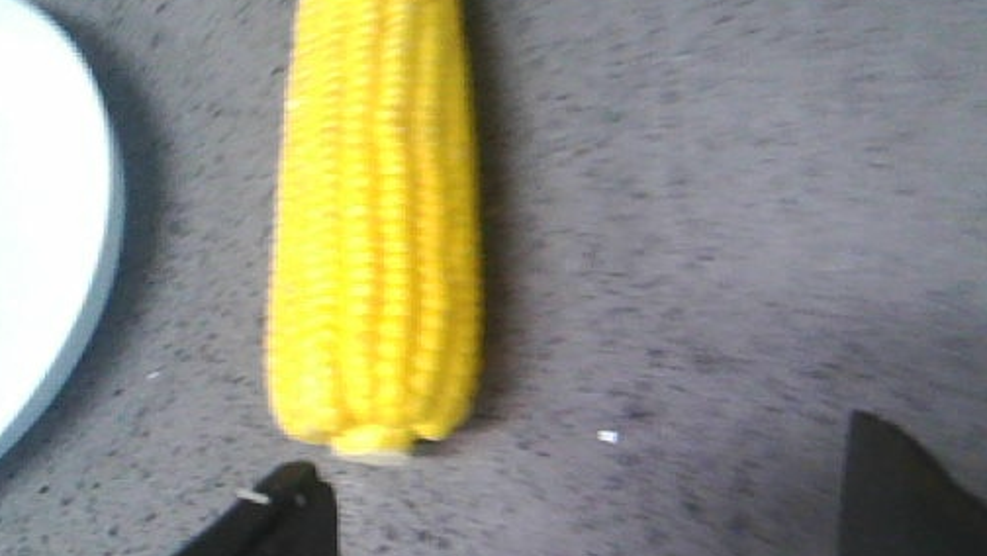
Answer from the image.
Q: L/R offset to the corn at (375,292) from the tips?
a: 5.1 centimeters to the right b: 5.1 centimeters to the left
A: b
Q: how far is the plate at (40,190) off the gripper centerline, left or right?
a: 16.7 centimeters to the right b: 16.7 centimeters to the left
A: b
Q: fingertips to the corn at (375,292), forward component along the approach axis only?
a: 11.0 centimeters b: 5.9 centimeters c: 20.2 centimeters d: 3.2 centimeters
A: a
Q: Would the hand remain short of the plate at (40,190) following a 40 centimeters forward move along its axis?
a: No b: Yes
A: a
